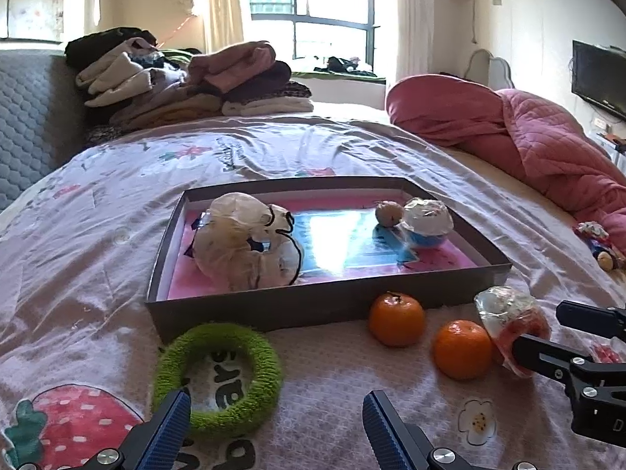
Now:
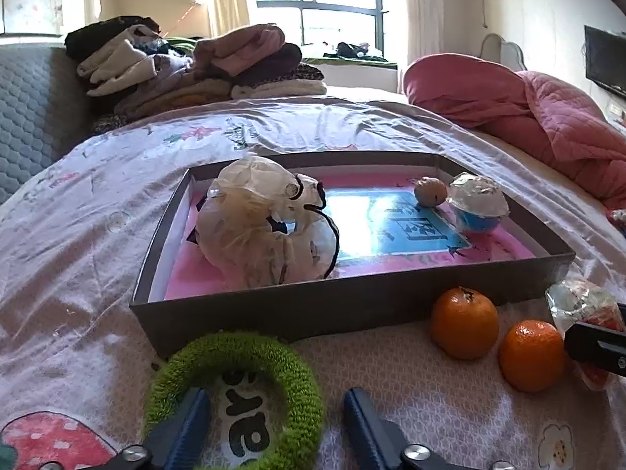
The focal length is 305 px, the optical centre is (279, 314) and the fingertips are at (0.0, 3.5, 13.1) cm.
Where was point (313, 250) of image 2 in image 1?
[281, 264]
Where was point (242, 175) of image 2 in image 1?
[229, 206]
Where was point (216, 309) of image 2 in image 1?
[206, 307]
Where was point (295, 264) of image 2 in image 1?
[266, 275]
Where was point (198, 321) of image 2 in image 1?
[193, 315]
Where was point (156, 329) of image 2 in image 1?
[161, 321]
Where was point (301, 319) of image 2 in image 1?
[270, 315]
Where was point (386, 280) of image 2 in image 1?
[337, 286]
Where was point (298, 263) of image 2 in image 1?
[268, 275]
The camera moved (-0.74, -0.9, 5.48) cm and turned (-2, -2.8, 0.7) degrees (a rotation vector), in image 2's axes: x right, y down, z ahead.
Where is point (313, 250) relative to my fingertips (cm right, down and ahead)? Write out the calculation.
In image 1: (281, 264)
Lens distortion: small
With the camera's turn undone = (281, 264) rotated by (2, 2.8, -0.7) degrees = (295, 253)
Disparity in x = 295 - 313 = -18 px
Pixels from centre = 295 - 279 = 16 px
Depth = (focal length * move right - pixels from centre * move ahead) / disparity = (305 * (-0.74) - 16 * 5.48) / (-18) = (-225.7 - 87.68) / (-18) = -313.38 / (-18) = 17.4 cm
Right of the camera = (x - centre x) * depth / focal length = (313 - 279) * 17.4 / 305 = 1.9 cm
Down from the camera = (y - centre y) * depth / focal length = (250 - 314) * 17.4 / 305 = -3.7 cm
From the fingertips = (right, down, depth) - fingertips = (1.9, -3.7, 17.4) - (0.0, 3.5, 13.1) = (1.9, -7.2, 4.3) cm
Between the fingers? no
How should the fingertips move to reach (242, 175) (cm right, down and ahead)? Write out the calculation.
In image 1: (229, 206)
Lens distortion: too large to triangulate
Depth ~ 15.9 cm
Right of the camera ~ -2.1 cm
Down from the camera ~ -7.9 cm
From the fingertips = (right, down, depth) - fingertips = (-2.1, -7.9, 15.9) - (0.0, 3.5, 13.1) = (-2.1, -11.4, 2.8) cm
Between the fingers? no
